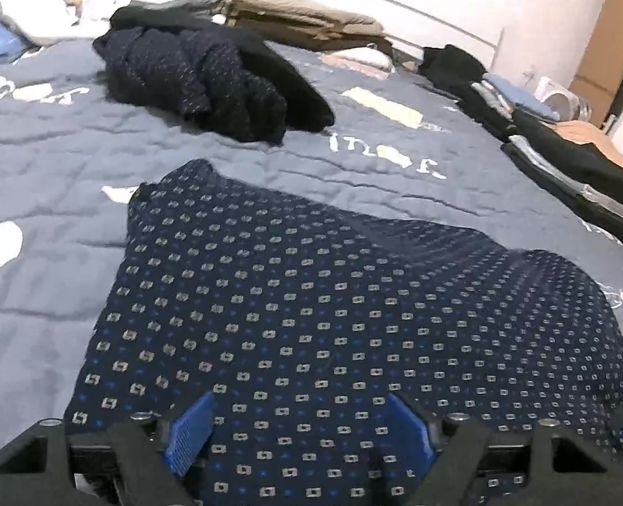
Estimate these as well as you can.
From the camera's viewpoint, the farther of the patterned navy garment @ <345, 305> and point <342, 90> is point <342, 90>.
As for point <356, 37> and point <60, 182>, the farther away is point <356, 37>.
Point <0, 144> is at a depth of 339 millimeters.
